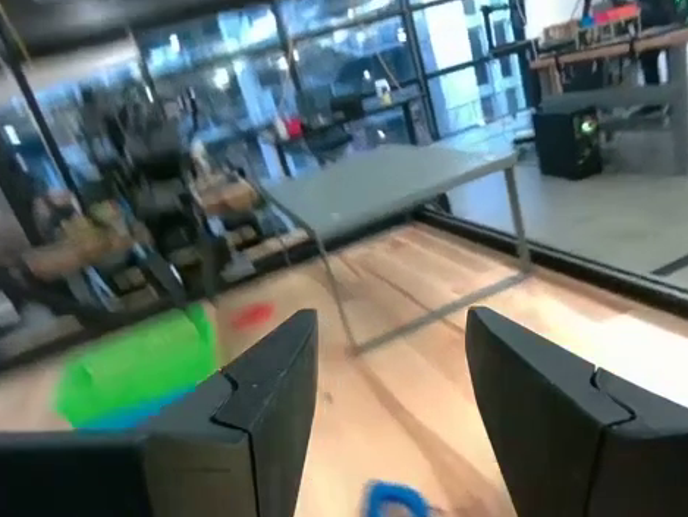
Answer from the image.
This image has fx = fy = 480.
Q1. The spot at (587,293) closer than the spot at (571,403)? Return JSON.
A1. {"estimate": false}

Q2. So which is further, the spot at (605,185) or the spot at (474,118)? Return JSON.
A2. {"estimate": "spot at (474,118)"}

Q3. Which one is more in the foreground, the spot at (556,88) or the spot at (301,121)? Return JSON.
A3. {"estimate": "spot at (556,88)"}

